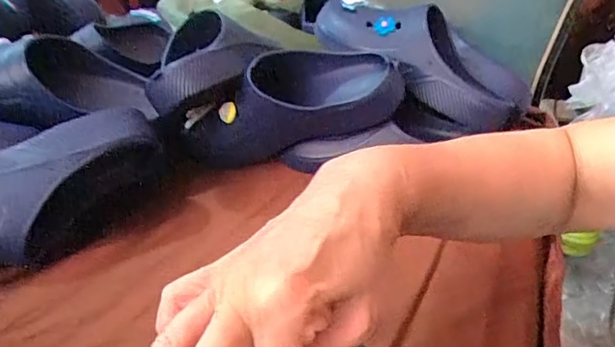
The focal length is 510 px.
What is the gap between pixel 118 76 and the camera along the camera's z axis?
610 mm

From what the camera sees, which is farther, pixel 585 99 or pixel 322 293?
pixel 585 99

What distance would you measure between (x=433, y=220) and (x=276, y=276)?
0.370 feet

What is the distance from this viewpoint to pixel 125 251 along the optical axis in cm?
47.2

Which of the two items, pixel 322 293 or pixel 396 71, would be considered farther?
pixel 396 71

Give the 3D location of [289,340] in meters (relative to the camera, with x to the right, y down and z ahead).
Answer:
(-0.007, 0.064, 0.196)

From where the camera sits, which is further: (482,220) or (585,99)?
(585,99)

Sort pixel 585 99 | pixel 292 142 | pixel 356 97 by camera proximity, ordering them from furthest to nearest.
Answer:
pixel 585 99 → pixel 292 142 → pixel 356 97

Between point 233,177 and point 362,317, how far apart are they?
425mm

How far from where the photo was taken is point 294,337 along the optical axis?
0.643 feet

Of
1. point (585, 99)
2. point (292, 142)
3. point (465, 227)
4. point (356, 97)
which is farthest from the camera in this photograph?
point (585, 99)

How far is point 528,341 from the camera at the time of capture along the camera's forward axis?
383 mm

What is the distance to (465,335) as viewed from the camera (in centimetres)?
37.7

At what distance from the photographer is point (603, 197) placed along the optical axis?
31.7 centimetres

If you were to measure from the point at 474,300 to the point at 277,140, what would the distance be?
0.297 m

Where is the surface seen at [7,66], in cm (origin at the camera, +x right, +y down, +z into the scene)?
(-30.0, -10.7, 50.9)

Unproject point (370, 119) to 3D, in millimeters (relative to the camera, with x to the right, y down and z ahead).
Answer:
(70, -60, 564)

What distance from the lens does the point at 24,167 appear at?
1.482 ft

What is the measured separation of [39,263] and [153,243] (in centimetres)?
9.8

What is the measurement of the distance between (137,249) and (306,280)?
0.322m

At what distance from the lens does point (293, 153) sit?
2.032ft

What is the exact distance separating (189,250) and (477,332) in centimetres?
26.1

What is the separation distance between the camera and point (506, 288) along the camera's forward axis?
42.0 cm
